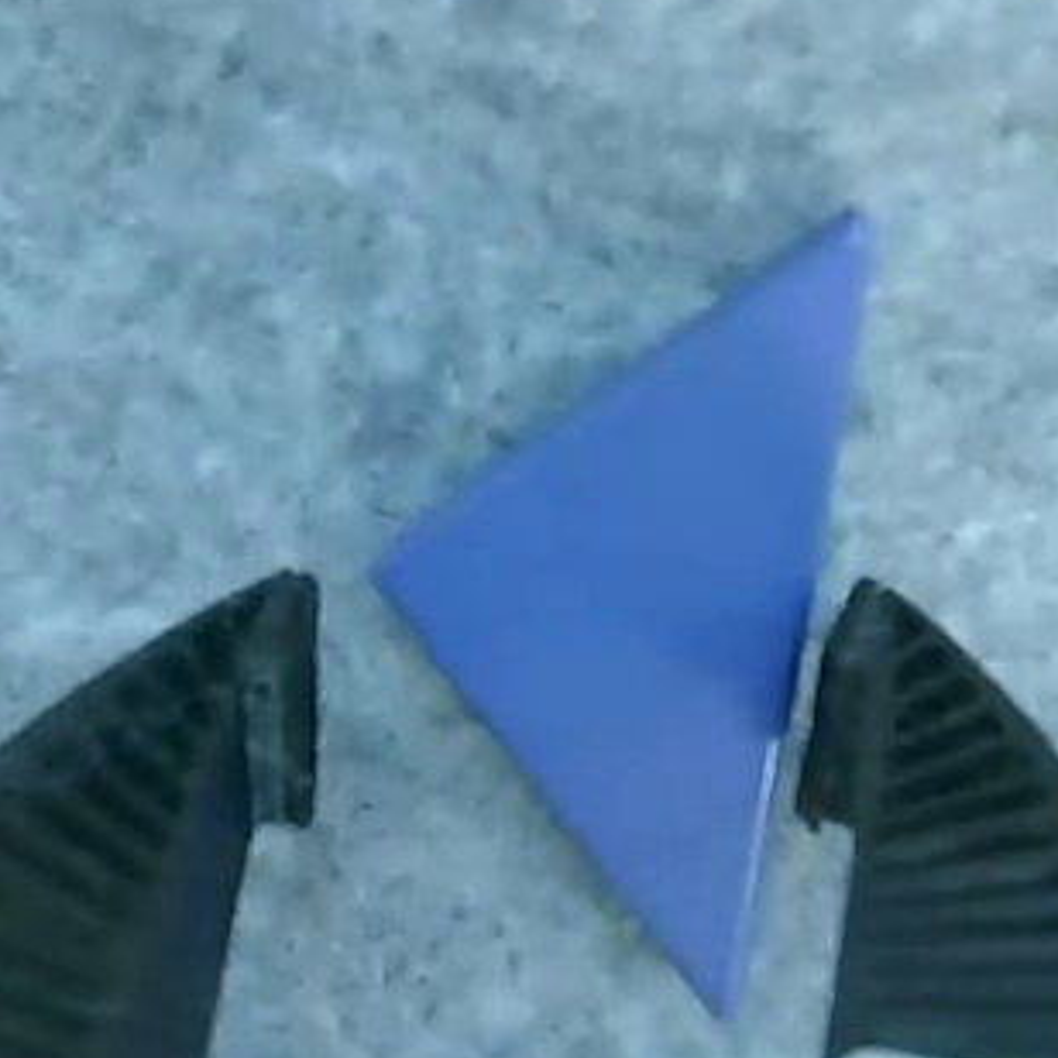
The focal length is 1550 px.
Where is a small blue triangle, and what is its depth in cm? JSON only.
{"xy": [613, 589], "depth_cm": 11.7}
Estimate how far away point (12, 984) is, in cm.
8.3
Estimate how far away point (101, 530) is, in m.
0.135
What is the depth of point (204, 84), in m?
0.127
